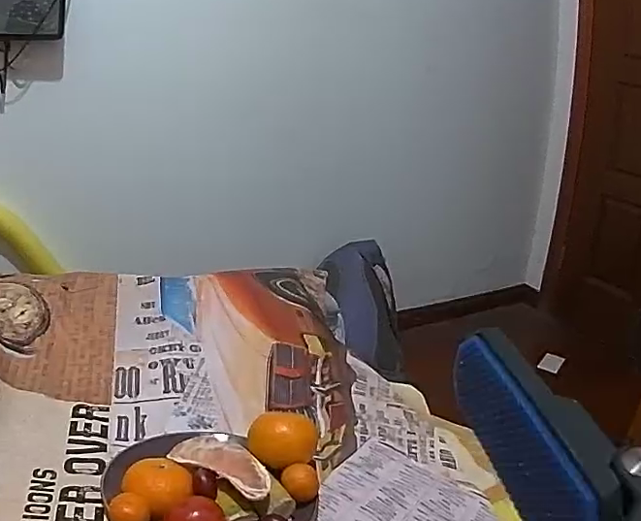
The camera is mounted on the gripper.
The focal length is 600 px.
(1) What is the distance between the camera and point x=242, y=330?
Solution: 77.8 centimeters
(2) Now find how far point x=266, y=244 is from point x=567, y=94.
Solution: 136.4 centimeters
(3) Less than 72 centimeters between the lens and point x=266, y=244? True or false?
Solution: false
